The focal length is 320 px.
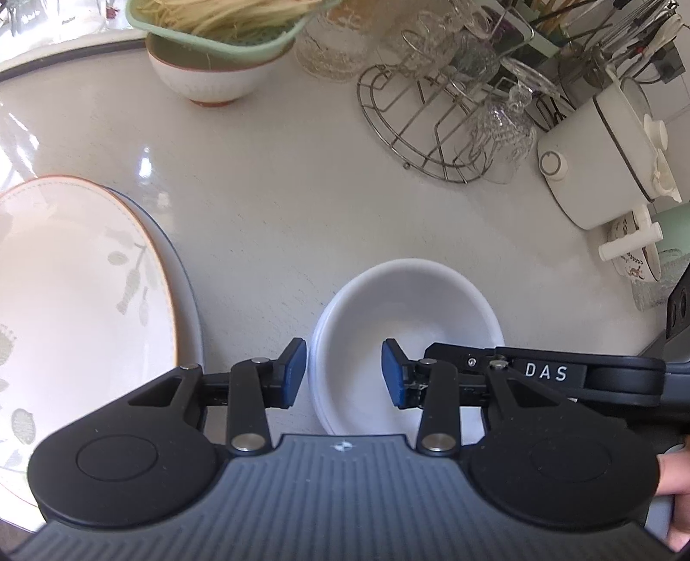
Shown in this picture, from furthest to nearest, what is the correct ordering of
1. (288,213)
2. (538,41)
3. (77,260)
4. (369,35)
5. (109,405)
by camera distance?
1. (538,41)
2. (369,35)
3. (288,213)
4. (77,260)
5. (109,405)

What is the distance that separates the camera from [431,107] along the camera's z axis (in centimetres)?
32.1

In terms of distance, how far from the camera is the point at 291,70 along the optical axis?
26.9 cm

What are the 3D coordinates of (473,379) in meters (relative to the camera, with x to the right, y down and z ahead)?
(0.042, 0.035, 0.095)

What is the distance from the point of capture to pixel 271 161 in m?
0.23

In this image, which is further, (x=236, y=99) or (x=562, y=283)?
(x=562, y=283)

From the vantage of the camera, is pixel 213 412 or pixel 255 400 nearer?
pixel 255 400

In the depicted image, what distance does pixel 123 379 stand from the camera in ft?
0.48

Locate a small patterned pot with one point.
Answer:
(633, 254)

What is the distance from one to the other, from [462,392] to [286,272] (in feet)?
0.48

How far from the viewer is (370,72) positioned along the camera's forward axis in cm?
30.1

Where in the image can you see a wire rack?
(431,125)

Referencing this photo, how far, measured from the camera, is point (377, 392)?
7.27 inches

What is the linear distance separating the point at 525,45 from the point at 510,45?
0.249 ft

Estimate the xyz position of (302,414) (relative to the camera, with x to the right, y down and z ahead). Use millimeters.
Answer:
(-26, 88, 184)

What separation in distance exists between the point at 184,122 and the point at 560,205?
457 millimetres

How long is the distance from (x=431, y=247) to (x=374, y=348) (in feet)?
0.37

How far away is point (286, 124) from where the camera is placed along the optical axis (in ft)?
0.81

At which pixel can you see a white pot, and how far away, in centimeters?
(603, 155), 28.2 centimeters

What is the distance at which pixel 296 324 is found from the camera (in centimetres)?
20.3

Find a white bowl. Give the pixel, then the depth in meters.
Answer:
(211, 82), 0.173 meters
